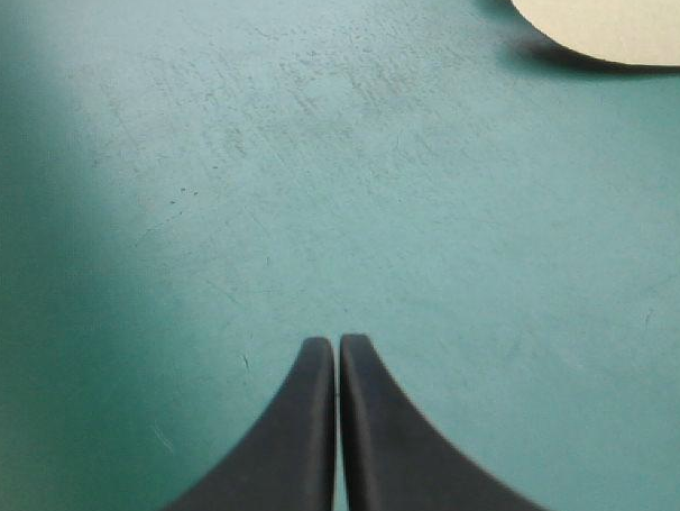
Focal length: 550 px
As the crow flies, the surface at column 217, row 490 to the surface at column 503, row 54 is 49 cm.
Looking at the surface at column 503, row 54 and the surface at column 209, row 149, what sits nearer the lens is the surface at column 209, row 149.
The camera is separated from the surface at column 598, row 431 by 27 cm.
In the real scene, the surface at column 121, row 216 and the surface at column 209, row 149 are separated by 8 cm, point to point.
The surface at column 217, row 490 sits 7 cm from the camera.
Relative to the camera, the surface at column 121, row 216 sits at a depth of 37 cm.
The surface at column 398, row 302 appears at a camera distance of 32 cm.
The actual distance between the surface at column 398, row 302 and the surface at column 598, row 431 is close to 12 cm.
